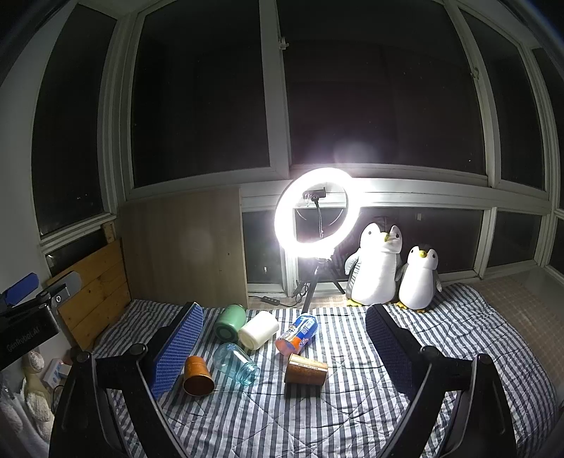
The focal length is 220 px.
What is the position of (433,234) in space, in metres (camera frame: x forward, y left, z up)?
(0.716, -0.595, 0.036)

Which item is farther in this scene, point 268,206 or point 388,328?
point 268,206

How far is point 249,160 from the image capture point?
66.6 centimetres

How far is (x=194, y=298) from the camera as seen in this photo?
727 millimetres

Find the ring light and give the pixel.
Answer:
(317, 211)

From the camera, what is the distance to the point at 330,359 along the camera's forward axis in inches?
18.83

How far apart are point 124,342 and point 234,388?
0.418m

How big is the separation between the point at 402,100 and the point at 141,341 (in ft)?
3.930

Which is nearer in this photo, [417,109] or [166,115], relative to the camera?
[417,109]

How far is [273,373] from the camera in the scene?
0.455m

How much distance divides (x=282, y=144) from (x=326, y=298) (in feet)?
1.793

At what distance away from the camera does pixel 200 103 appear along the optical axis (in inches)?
24.08

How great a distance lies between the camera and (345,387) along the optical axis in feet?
1.286

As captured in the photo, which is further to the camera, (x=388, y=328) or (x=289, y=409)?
(x=289, y=409)

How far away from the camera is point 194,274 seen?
0.714 m

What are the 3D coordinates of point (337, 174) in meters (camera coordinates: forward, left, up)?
(0.511, -0.135, 0.173)

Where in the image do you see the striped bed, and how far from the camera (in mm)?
(353, 416), 319 mm

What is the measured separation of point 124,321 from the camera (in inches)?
24.05

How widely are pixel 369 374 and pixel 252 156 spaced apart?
706 mm
